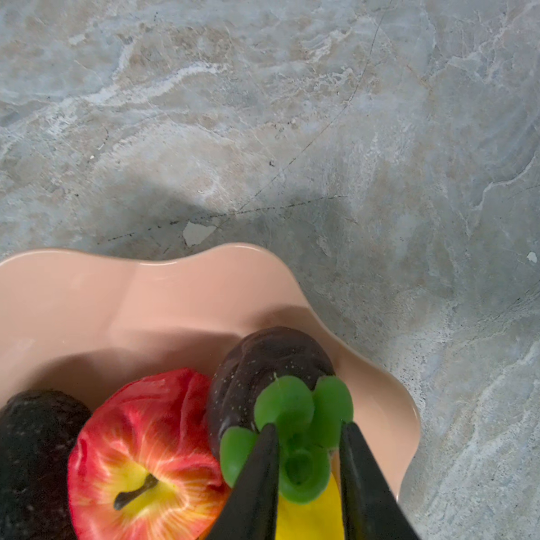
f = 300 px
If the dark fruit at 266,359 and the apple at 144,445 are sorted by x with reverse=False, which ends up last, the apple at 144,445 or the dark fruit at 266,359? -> the dark fruit
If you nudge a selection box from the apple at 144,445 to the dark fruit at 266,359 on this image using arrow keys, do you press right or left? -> right
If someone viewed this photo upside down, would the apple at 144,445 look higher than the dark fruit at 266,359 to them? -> yes
